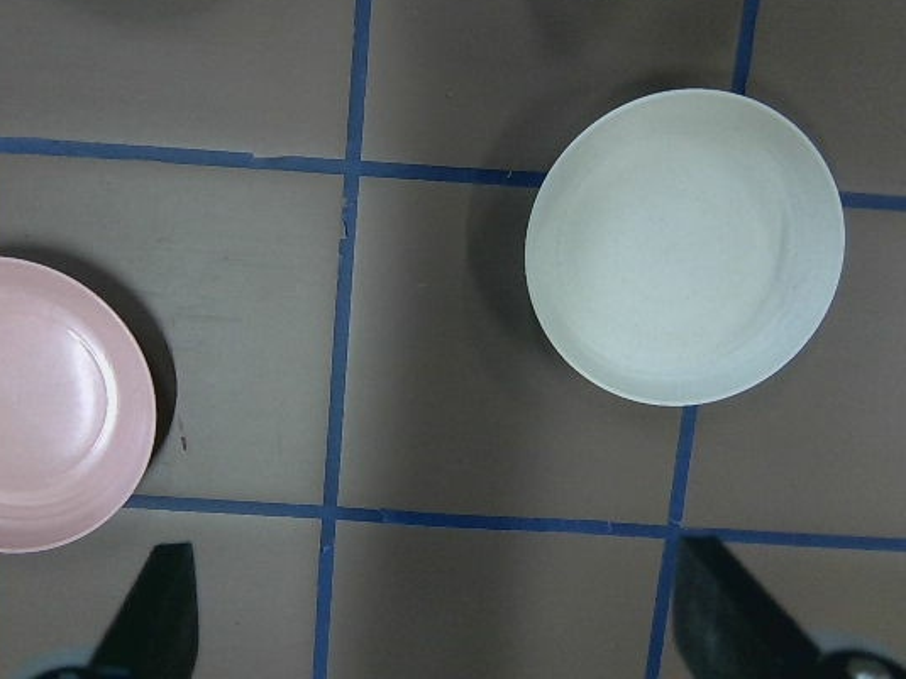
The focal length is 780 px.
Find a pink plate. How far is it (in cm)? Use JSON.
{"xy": [4, 412], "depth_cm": 53.6}
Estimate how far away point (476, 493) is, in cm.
54.7
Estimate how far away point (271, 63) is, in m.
0.497
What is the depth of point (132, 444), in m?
0.534
